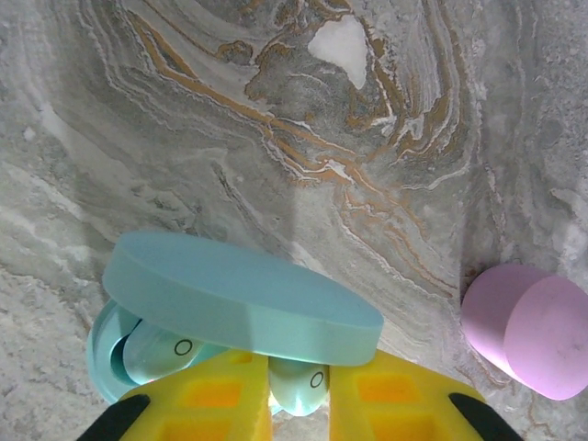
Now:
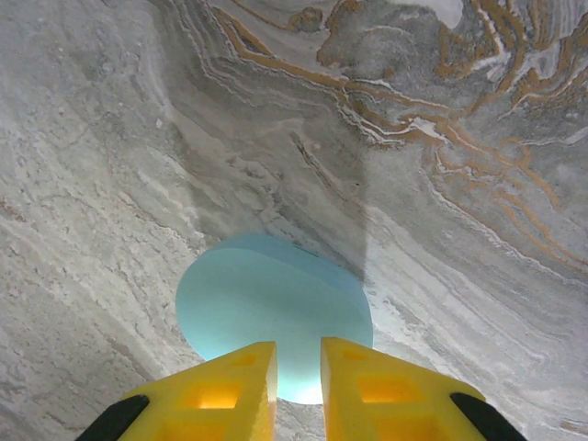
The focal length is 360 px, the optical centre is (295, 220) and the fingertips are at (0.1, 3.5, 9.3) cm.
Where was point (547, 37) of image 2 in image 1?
[417, 109]
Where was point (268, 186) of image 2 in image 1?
[182, 220]
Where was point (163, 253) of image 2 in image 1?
[13, 313]
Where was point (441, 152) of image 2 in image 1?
[349, 190]
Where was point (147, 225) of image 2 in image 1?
out of view
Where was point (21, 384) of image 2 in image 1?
out of view
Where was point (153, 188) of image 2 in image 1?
[9, 222]
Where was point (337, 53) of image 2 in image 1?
[265, 90]
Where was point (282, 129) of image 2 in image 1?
[203, 157]
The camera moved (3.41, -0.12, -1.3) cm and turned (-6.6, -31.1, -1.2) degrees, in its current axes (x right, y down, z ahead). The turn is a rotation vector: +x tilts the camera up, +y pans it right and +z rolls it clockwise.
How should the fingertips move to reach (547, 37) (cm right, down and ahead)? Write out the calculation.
Same point in image 1: (417, 109)
Lens distortion: small
With the camera's turn undone = (417, 109) rotated by (6.6, 31.1, 1.2) degrees = (747, -1)
Disparity in x = 747 - 547 = 200 px
Pixels from centre = 747 - 295 = 452 px
Depth = (focal length * move right - pixels from centre * move ahead) / disparity = (360 * 3.41 - 452 * (-1.3)) / 200 = (1227.6 - (-587.6)) / 200 = 1815.2 / 200 = 9.1 cm
Right of the camera = (x - centre x) * depth / focal length = (547 - 295) * 9.1 / 360 = 6.4 cm
Down from the camera = (y - centre y) * depth / focal length = (37 - 220) * 9.1 / 360 = -4.6 cm
Offset = (right, down, depth) - fingertips = (6.4, -4.6, 9.1) - (0.1, 3.5, 9.3) = (6.3, -8.1, -0.2) cm
If I closed now, would that point be between the fingertips? no
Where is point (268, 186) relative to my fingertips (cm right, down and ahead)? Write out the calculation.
Same point in image 1: (182, 220)
Lens distortion: small
With the camera's turn undone = (182, 220) rotated by (6.6, 31.1, 1.2) degrees = (383, 177)
Disparity in x = 383 - 268 = 115 px
Pixels from centre = 383 - 295 = 88 px
Depth = (focal length * move right - pixels from centre * move ahead) / disparity = (360 * 3.41 - 88 * (-1.3)) / 115 = (1227.6 - (-114.4)) / 115 = 1342 / 115 = 11.7 cm
Right of the camera = (x - centre x) * depth / focal length = (268 - 295) * 11.7 / 360 = -0.9 cm
Down from the camera = (y - centre y) * depth / focal length = (186 - 220) * 11.7 / 360 = -1.1 cm
Offset = (right, down, depth) - fingertips = (-0.9, -1.1, 11.7) - (0.1, 3.5, 9.3) = (-1.0, -4.6, 2.4) cm
If I closed now, would that point be between the fingertips? no
